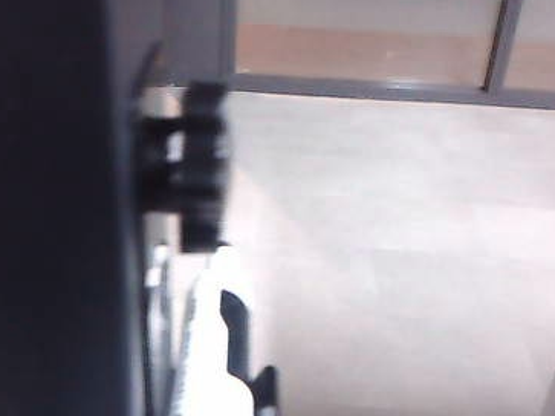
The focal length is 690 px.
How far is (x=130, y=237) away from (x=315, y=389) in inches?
52.31

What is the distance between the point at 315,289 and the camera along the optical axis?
66.57 inches

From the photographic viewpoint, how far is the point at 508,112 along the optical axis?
286.8cm

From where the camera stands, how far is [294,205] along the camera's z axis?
6.776ft

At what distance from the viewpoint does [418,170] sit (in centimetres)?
234.1

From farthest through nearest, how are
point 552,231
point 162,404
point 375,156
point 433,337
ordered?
point 375,156
point 552,231
point 433,337
point 162,404

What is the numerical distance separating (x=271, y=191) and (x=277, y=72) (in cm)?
76.5

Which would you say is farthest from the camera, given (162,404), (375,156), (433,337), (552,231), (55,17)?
(375,156)

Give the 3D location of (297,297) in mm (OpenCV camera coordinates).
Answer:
(48, 214, 1653)

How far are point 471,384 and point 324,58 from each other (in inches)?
62.57

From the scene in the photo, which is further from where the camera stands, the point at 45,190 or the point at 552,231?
the point at 552,231

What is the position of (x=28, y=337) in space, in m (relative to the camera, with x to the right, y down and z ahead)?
(-0.038, 0.020, 0.103)

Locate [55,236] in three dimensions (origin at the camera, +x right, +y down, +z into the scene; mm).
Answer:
(-31, 4, 96)

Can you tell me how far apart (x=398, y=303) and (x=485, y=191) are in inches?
28.67

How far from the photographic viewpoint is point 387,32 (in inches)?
104.36

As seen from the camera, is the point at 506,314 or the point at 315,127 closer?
the point at 506,314

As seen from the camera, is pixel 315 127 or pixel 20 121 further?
pixel 315 127

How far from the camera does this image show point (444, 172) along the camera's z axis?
2342 mm

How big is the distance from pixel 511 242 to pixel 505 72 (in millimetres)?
971

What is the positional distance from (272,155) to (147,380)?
2277 millimetres

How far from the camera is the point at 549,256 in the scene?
191.4cm

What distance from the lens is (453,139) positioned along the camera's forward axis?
101.99 inches

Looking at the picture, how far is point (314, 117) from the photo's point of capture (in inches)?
106.57
